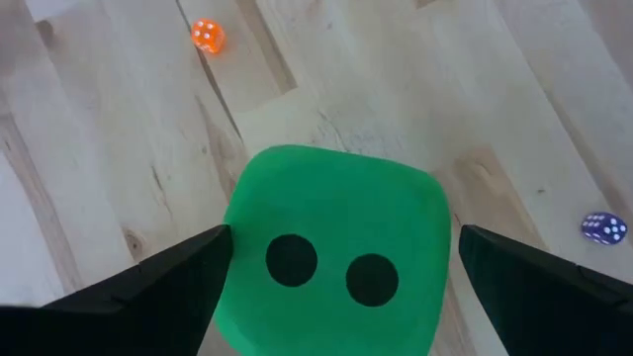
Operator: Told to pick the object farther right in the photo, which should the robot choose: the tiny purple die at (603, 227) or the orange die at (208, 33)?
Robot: the tiny purple die
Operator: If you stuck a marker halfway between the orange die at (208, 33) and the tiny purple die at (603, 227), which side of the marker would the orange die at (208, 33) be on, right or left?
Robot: left
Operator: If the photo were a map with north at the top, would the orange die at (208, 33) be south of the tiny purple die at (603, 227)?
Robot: no
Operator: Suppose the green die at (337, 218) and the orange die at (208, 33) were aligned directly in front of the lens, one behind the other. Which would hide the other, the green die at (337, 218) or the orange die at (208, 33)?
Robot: the green die
